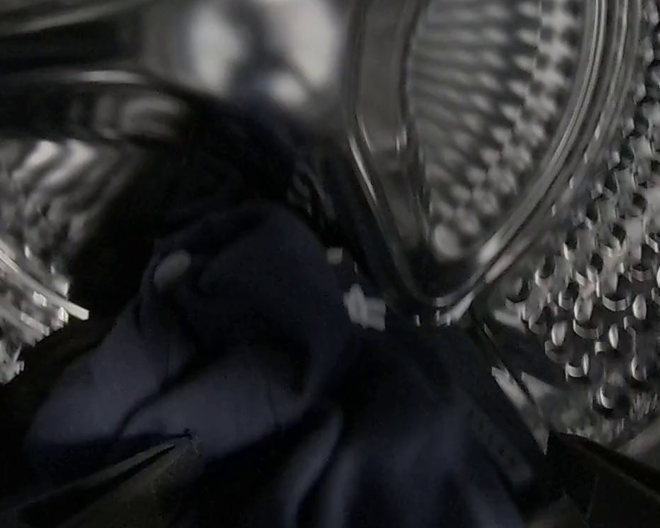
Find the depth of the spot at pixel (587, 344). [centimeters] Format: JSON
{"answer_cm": 22.1}
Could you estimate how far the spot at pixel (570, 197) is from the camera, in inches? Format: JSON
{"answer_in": 10.4}
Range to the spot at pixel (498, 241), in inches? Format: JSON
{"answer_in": 11.7}
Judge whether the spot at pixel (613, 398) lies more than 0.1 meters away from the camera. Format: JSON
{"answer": true}
